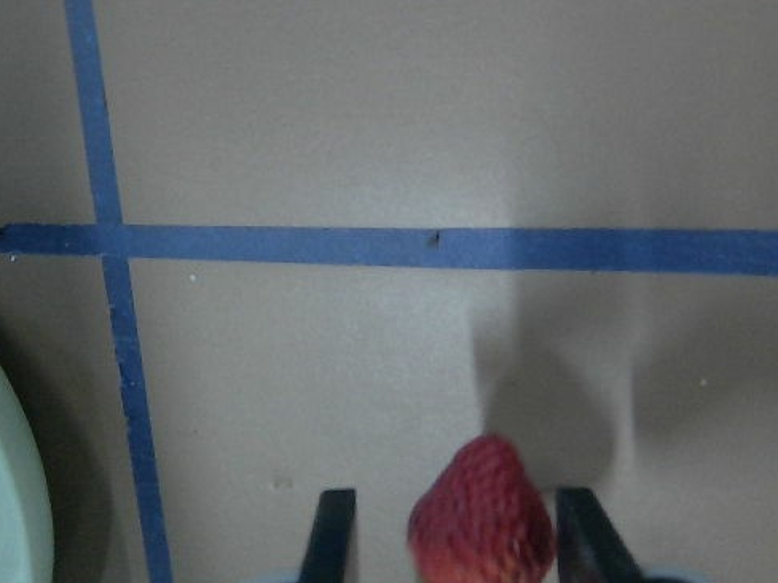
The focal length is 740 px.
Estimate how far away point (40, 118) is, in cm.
21.8
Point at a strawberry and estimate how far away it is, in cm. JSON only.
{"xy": [480, 528], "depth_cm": 15.4}
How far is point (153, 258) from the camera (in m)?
0.214
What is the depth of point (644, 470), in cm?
17.8
